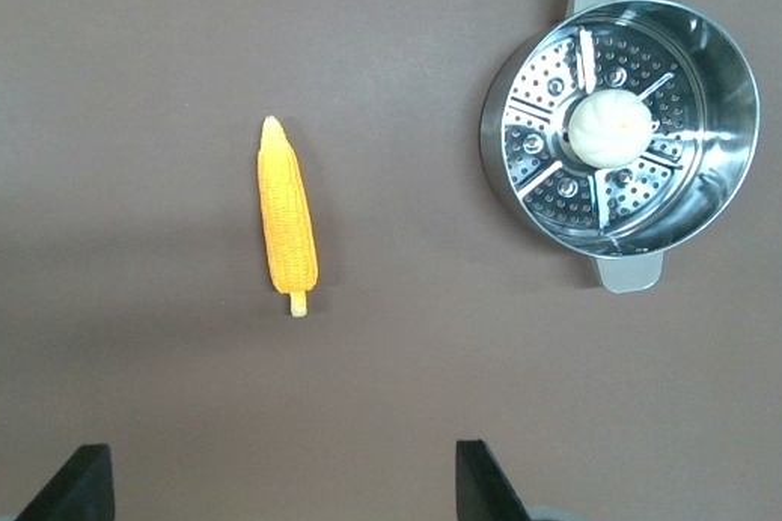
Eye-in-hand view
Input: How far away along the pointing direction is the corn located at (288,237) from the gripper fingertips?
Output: 42.4 centimeters
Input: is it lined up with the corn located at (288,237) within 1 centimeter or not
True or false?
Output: false
